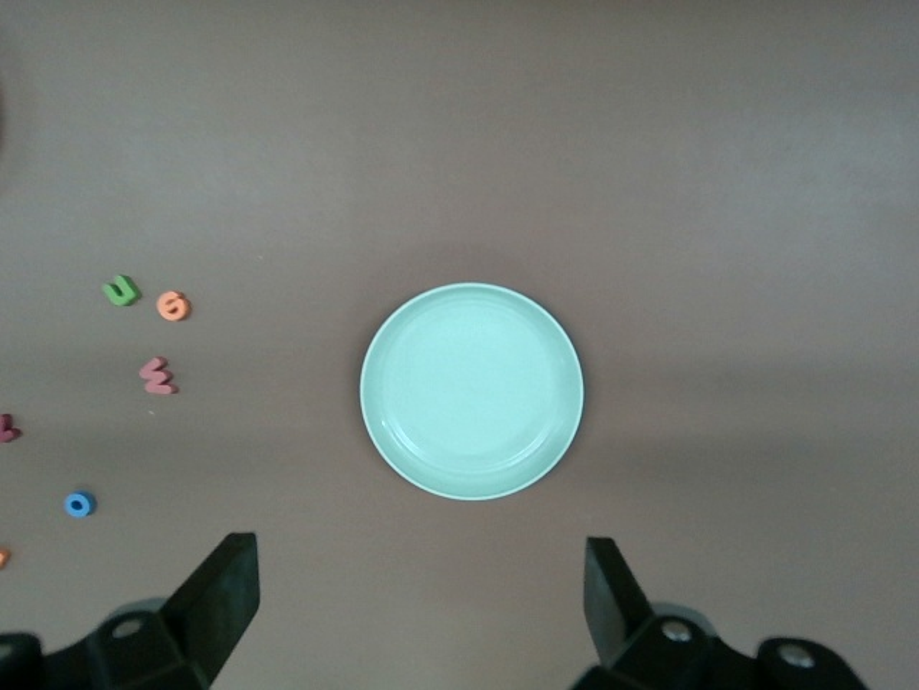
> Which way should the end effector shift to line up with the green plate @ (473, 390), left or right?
right
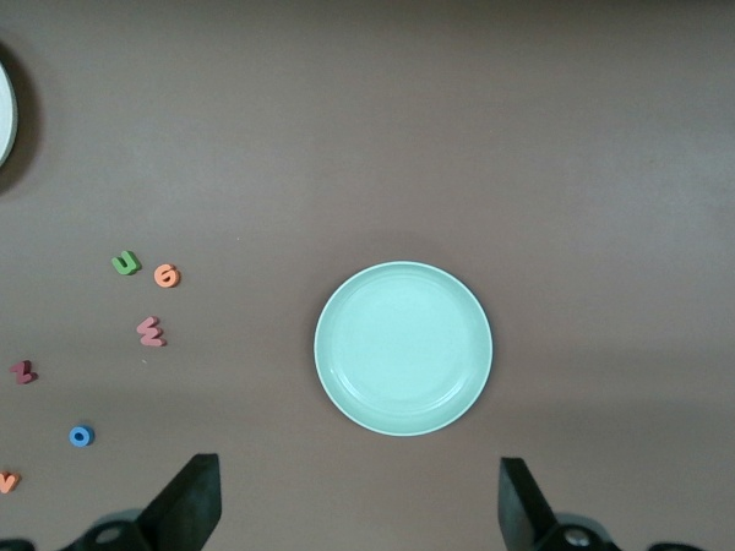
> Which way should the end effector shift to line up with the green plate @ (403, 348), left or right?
right
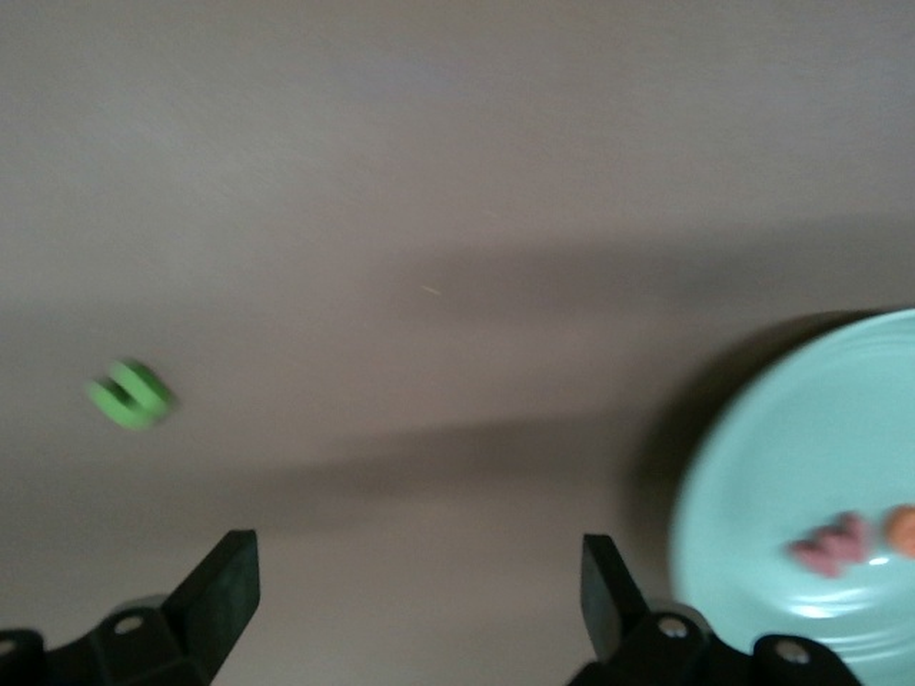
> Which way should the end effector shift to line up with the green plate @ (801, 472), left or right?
right
